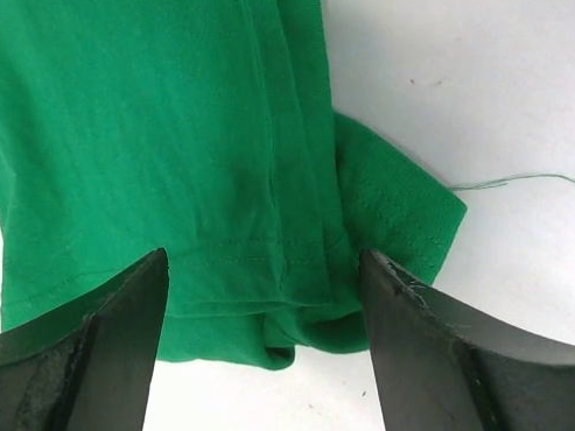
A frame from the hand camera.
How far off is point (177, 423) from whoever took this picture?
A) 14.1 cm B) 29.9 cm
B

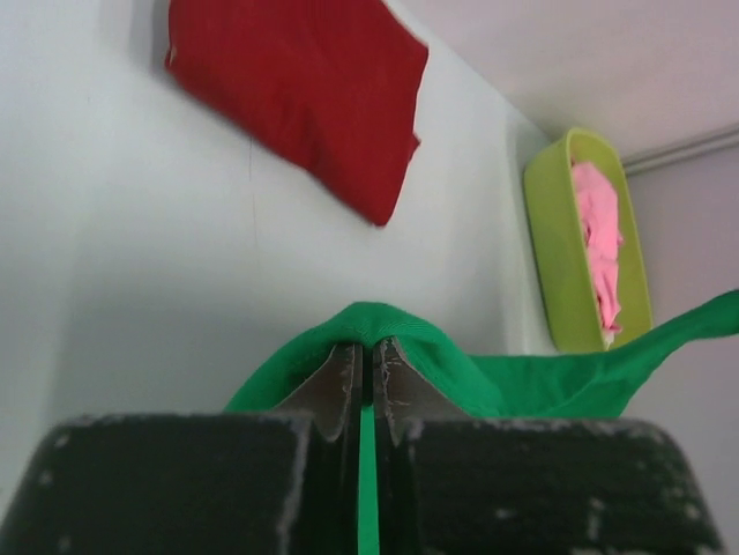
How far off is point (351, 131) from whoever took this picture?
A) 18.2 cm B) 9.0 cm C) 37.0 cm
C

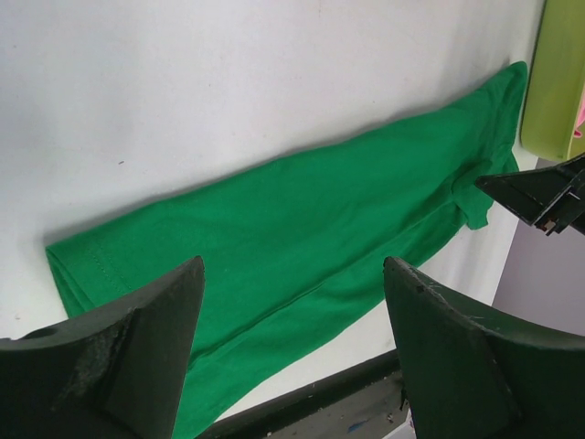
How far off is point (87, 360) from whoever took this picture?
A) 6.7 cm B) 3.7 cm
A

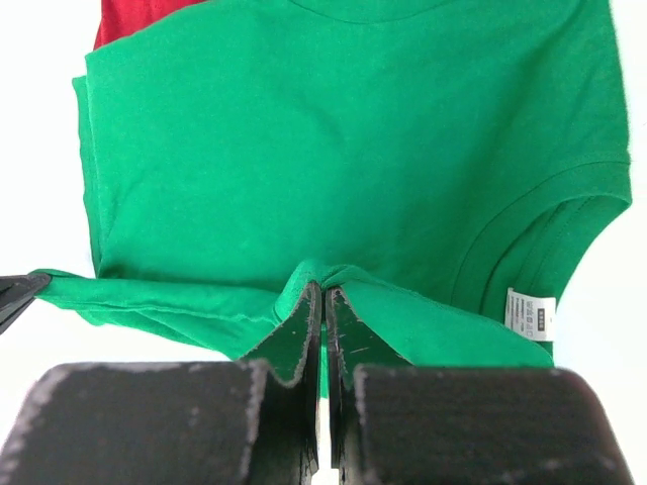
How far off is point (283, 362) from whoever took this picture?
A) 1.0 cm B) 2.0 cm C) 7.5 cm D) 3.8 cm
C

